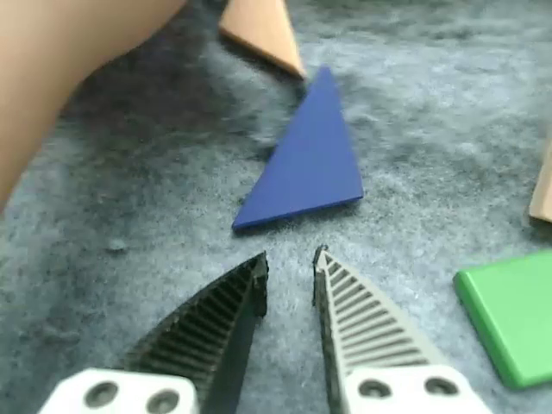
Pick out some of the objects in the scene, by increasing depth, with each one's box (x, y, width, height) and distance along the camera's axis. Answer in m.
1. green block: [455, 250, 97, 138]; 0.121 m
2. light wooden block: [530, 134, 22, 88]; 0.130 m
3. blue triangle block: [232, 67, 131, 162]; 0.134 m
4. orange wooden triangle block: [219, 0, 86, 77]; 0.142 m

